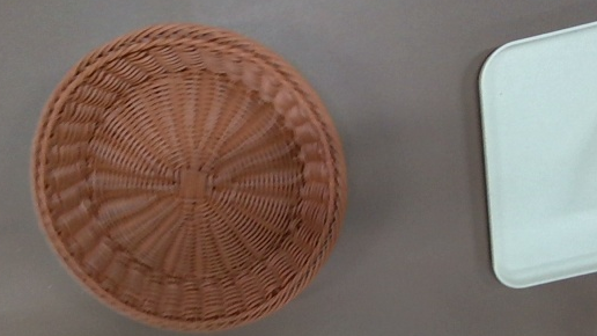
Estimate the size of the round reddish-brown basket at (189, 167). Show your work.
Real size ≈ 28.5 cm
Edges: (32, 177), (345, 177)
Apparent size = 345 - 32 = 313 px
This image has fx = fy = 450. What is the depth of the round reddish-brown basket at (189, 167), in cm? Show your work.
Distance = focal length · real size / apparent size = 450 · 28.5 / 313 = 41.0 cm
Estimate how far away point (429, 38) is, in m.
0.428
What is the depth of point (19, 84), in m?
0.435
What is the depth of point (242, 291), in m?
0.475
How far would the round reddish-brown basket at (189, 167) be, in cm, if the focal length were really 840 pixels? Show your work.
Distance = focal length · real size / apparent size = 840 · 28.5 / 313 = 76.5 cm
